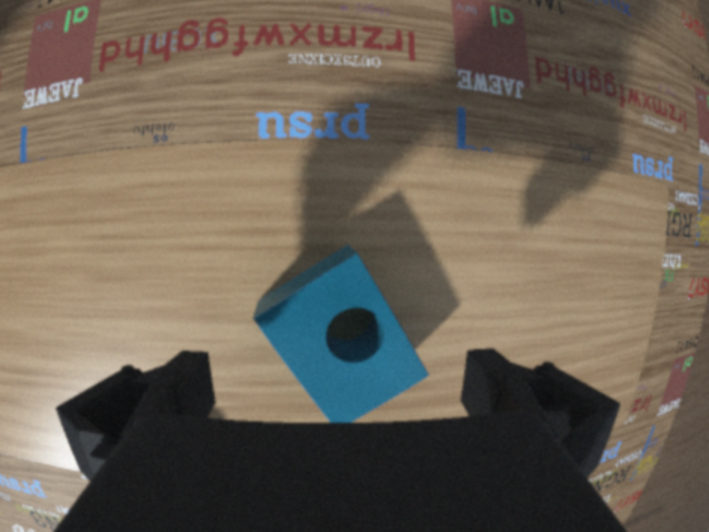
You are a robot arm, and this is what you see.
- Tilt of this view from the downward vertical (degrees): 14
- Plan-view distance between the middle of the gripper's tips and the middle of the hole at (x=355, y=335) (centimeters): 1.3
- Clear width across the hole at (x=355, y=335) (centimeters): 2.7
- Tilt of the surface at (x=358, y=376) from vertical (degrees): 90
